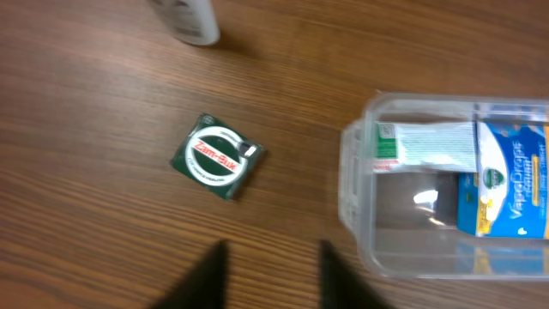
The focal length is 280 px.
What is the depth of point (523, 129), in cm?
26.8
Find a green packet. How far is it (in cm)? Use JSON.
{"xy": [216, 157], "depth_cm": 26.4}
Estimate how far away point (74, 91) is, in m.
0.28
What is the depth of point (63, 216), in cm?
28.2
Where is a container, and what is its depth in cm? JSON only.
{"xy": [397, 206], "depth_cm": 29.8}
